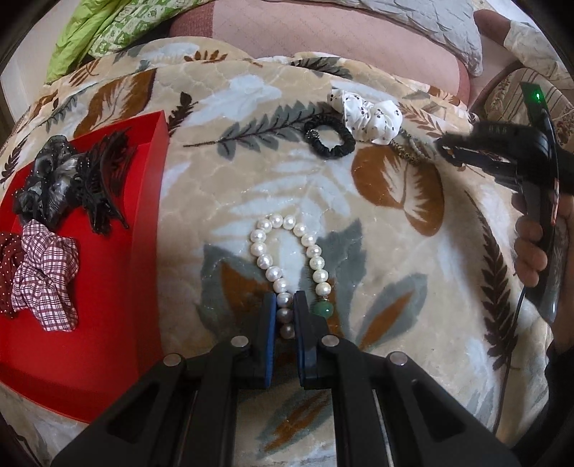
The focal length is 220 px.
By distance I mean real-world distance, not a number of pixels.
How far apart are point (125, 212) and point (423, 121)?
42.8 cm

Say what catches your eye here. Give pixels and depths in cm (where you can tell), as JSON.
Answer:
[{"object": "red box", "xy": [118, 287], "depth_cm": 11.2}, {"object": "leaf-print blanket", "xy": [251, 107], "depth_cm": 21.9}, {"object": "pearl bracelet", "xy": [287, 252]}, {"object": "green bead", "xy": [323, 309], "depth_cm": 12.5}]

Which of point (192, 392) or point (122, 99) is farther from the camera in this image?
point (122, 99)

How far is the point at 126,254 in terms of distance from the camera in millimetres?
123

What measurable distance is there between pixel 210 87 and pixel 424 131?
318 millimetres

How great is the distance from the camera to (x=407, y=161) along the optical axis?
0.22 meters

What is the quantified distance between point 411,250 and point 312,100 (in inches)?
8.49

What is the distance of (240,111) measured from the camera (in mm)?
215

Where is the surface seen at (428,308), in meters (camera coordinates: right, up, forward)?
(0.103, -0.048, 0.129)

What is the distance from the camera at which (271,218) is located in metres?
0.15

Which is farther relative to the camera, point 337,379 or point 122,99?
point 122,99

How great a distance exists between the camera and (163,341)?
0.351ft

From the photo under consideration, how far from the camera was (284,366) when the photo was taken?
10.8cm

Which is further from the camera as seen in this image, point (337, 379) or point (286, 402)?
point (286, 402)

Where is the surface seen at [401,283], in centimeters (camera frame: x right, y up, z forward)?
(8.1, -3.0, 13.7)

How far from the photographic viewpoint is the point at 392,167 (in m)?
0.20

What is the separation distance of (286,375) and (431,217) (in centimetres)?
19.2

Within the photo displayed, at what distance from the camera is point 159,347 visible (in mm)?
101
